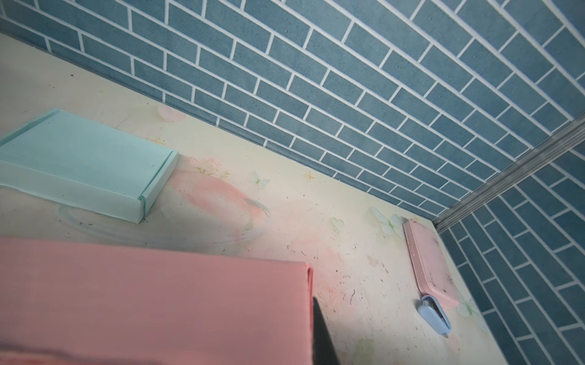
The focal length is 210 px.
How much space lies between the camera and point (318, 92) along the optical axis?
463mm

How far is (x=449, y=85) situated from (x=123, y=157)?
2.021 ft

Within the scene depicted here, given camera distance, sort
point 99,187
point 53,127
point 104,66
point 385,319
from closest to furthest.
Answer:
1. point 99,187
2. point 53,127
3. point 385,319
4. point 104,66

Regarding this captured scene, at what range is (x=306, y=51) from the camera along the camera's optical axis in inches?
16.25

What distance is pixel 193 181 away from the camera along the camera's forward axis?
36.2 cm

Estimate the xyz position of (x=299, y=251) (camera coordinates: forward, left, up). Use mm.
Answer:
(370, -4, -102)

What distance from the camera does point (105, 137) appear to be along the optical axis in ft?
0.95

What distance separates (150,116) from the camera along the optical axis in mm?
411

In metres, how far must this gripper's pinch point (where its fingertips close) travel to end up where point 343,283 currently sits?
0.30

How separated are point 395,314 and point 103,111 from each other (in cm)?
62.9

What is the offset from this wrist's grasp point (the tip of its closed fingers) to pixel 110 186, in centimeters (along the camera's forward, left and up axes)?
(15.7, 22.8, 5.6)

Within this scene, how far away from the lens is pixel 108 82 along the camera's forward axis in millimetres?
418

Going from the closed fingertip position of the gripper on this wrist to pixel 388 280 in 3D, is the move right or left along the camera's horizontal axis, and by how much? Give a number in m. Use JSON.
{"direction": "right", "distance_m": 0.187}

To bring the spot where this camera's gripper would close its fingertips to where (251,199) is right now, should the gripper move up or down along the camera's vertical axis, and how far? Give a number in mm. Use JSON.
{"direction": "up", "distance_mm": 35}

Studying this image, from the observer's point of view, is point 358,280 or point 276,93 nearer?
point 358,280

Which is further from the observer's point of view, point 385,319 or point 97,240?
point 385,319

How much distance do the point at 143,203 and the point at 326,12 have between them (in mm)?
418

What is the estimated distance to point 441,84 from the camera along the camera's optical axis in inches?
17.50

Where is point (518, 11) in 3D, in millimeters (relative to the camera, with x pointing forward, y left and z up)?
(367, -391, 300)

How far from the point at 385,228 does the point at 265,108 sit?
1.353 feet

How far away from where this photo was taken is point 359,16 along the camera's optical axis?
375 millimetres

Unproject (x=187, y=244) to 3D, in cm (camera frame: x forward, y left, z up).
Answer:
(29.0, 15.4, -7.0)

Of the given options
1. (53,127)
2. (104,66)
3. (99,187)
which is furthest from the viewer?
(104,66)

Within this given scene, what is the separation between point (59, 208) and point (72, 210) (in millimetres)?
12

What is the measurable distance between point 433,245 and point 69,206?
70.2 cm

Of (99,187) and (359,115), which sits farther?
(359,115)

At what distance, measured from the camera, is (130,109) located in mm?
399
